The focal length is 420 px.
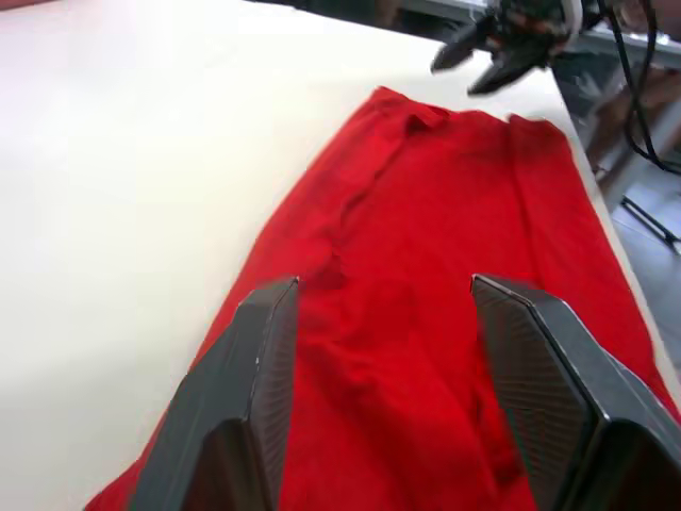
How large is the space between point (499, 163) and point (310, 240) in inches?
7.90

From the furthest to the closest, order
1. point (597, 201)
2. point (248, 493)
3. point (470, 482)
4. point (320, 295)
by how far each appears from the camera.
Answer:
1. point (597, 201)
2. point (320, 295)
3. point (470, 482)
4. point (248, 493)

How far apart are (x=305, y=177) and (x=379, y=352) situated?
15.3 cm

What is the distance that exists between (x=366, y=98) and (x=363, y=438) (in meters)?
0.37

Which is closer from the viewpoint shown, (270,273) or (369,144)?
(270,273)

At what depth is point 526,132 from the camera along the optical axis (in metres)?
0.39

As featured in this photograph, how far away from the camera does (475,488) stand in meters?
0.15

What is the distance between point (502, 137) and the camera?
0.38m

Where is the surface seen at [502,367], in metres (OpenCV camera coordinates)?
(0.033, 0.023, 0.084)

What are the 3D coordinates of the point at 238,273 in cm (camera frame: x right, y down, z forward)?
(-5.7, 1.0, 23.6)

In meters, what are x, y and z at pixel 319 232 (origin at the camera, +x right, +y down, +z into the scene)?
(-0.013, -0.013, 0.251)

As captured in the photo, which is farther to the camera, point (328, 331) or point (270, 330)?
point (328, 331)

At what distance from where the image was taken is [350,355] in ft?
0.62

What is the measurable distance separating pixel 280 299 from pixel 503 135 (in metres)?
0.37

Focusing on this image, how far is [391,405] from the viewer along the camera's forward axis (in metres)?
0.17

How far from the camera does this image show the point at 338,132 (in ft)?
1.18

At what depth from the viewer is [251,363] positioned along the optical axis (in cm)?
6.4

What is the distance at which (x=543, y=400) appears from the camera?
6.7 centimetres

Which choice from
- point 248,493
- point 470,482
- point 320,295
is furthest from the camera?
point 320,295

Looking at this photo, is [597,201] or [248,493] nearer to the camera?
[248,493]

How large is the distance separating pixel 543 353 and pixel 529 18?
1.194 feet

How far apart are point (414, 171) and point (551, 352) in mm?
275

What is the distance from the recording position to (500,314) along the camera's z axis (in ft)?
0.28
